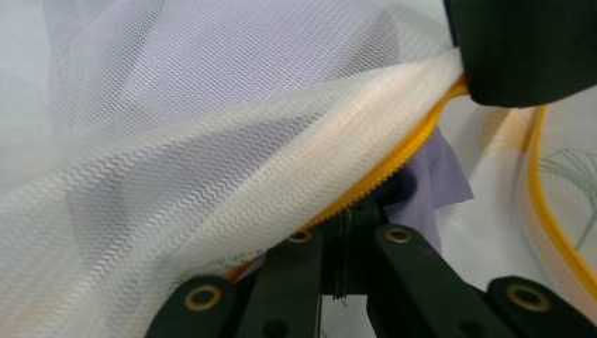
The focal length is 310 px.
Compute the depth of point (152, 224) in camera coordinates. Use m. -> 0.068
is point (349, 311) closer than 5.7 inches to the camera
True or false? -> true
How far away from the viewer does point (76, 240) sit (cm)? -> 6.9
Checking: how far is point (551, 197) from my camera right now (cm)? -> 13.6
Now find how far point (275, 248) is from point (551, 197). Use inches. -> 5.4
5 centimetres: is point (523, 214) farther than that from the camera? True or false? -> true
